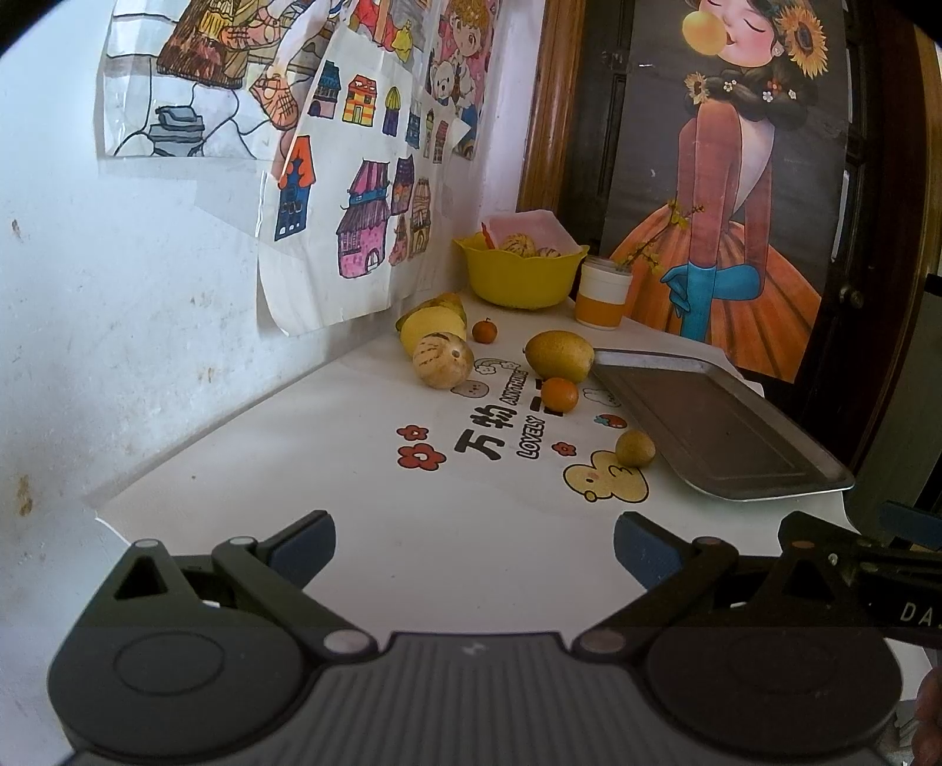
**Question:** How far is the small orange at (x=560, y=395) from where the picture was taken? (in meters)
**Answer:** 0.361

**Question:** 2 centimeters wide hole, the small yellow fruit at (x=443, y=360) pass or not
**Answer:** No

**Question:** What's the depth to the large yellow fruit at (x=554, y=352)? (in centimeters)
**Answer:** 39.8

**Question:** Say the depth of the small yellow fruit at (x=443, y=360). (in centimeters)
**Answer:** 35.3

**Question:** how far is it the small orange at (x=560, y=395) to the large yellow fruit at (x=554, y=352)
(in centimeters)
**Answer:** 5.5

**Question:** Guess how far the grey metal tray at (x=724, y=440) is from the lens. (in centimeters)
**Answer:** 35.5

